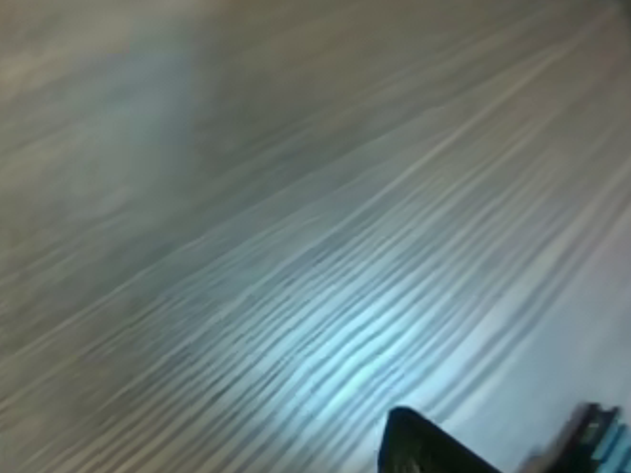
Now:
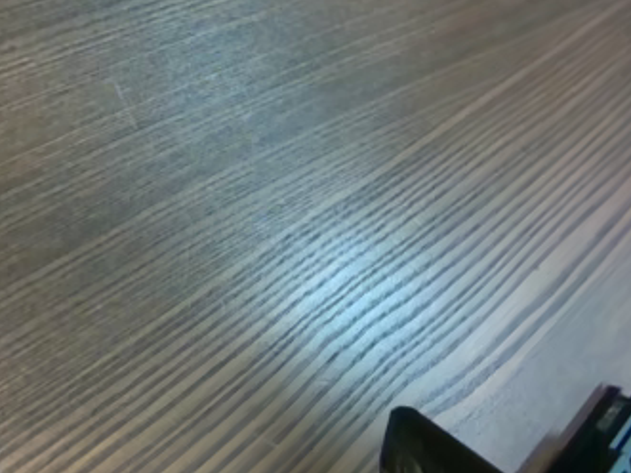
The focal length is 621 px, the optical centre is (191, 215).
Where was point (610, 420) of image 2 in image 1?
[592, 434]
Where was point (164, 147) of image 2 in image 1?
[157, 217]
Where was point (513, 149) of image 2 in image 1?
[465, 193]
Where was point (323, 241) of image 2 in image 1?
[299, 284]
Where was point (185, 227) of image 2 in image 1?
[179, 281]
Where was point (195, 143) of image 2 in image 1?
[182, 211]
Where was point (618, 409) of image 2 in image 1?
[598, 423]
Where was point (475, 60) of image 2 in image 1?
[420, 121]
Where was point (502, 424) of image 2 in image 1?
[485, 442]
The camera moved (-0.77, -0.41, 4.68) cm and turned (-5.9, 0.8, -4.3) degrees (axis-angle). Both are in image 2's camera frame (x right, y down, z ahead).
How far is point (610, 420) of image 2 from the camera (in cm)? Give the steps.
In image 1: (592, 434)
Lens distortion: too large to triangulate
Depth ≈ 37.6 cm
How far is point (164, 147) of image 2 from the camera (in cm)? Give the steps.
In image 1: (157, 217)
Lens distortion: small
Without the rotation = (157, 217) rotated by (5.9, -0.8, 4.3) degrees = (150, 150)
Parallax in x = 150 - 164 = -14 px
Pixels from centre = 150 - 191 = -41 px
Depth = (focal length * move right - pixels from centre * move ahead) / parallax = (621 * (-0.77) - (-41) * 4.68) / (-14) = (-478.17 - (-191.88)) / (-14) = -286.29 / (-14) = 20.4 cm
